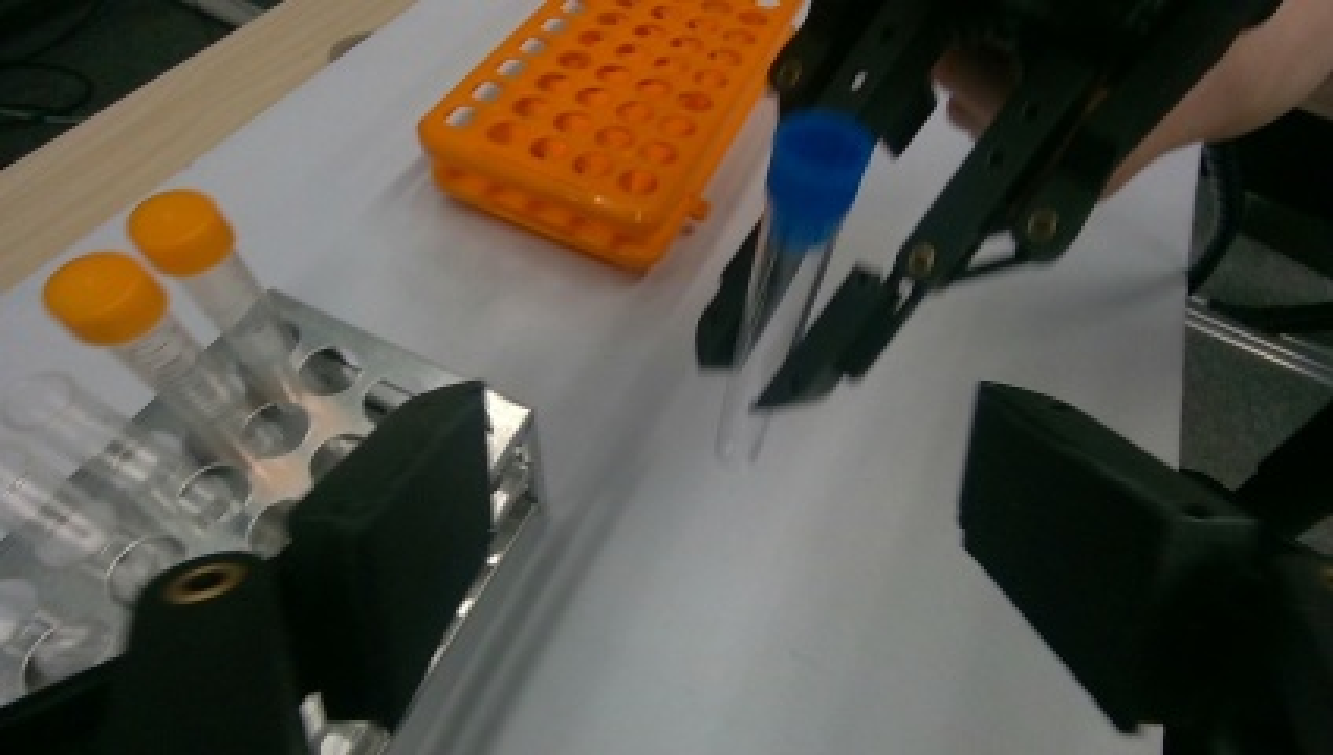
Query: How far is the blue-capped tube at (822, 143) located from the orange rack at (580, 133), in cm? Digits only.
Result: 24.1
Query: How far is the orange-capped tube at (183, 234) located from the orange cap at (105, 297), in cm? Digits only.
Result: 2.3
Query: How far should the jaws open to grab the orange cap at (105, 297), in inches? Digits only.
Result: 0.8
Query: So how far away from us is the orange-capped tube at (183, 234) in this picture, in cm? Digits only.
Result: 16.7
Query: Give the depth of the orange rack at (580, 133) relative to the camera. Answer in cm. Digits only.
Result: 32.6
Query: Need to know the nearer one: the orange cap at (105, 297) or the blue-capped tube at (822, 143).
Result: blue-capped tube
